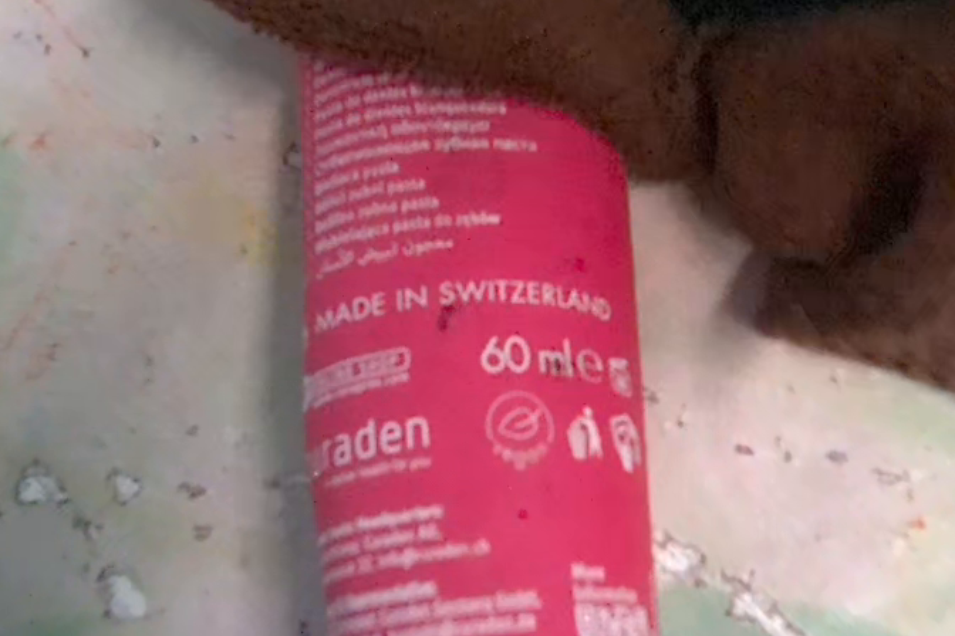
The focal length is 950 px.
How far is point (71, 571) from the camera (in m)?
0.105
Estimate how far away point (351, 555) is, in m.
0.086
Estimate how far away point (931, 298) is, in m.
0.100
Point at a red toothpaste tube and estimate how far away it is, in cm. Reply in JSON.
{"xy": [471, 274], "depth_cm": 8.7}
